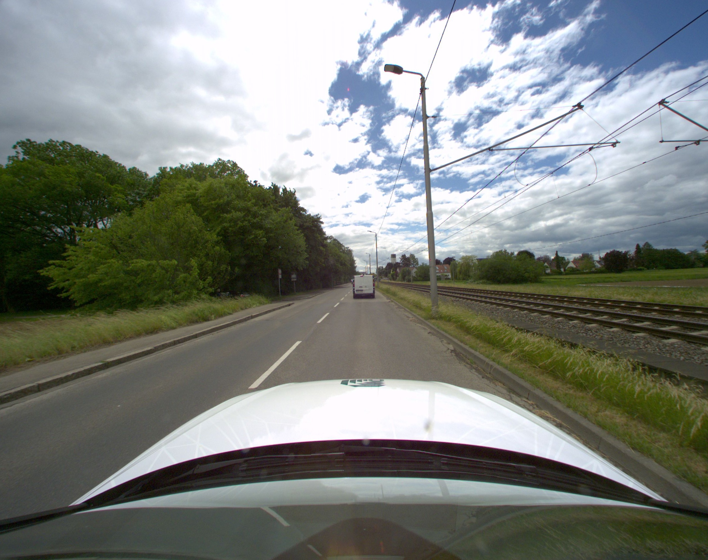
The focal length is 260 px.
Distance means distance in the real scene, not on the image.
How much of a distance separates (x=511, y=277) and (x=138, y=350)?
7502cm

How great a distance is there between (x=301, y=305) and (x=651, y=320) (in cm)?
1647

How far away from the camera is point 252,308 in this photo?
17.2 metres

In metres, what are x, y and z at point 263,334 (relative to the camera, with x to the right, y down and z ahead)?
(-2.95, 1.70, 8.19)

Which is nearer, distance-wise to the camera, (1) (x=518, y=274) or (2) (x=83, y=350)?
(2) (x=83, y=350)

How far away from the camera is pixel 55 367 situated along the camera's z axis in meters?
5.30

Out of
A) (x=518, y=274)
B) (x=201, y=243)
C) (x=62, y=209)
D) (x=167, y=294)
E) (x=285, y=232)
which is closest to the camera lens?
(x=167, y=294)

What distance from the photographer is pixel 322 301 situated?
2104 cm

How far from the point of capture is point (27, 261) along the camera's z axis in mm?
27507

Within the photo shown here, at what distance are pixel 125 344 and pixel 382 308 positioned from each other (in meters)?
10.4

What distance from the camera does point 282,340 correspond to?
699cm

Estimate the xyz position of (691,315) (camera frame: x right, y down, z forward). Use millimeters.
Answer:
(10384, 1133, 8279)

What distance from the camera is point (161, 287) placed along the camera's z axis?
16354 mm

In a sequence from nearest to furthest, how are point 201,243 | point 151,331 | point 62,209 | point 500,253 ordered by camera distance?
point 151,331 → point 201,243 → point 62,209 → point 500,253

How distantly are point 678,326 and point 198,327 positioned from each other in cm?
1481

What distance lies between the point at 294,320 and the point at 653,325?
38.0 feet

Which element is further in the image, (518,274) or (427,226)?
(518,274)

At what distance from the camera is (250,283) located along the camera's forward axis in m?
28.0

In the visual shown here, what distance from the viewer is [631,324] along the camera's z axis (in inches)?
305

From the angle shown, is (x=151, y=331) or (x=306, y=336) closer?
(x=306, y=336)

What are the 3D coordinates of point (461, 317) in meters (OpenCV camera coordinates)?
(2.69, 0.99, 6.92)

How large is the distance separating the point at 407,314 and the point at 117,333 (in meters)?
10.00

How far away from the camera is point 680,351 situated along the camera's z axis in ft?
17.1
